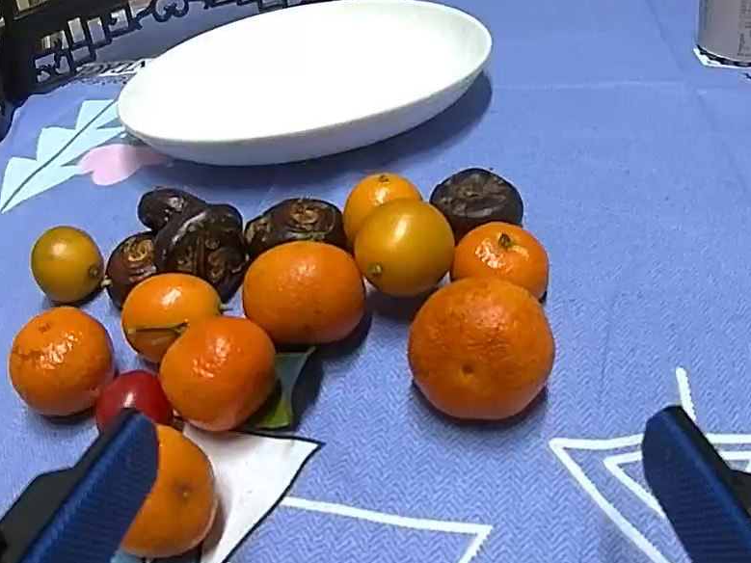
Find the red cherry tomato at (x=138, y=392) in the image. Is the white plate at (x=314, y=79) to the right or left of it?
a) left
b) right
b
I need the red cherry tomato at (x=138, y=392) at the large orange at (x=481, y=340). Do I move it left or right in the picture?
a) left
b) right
b
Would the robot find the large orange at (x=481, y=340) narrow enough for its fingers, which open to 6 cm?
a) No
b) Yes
b
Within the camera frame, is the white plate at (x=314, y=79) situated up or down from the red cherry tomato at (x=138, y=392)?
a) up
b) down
a
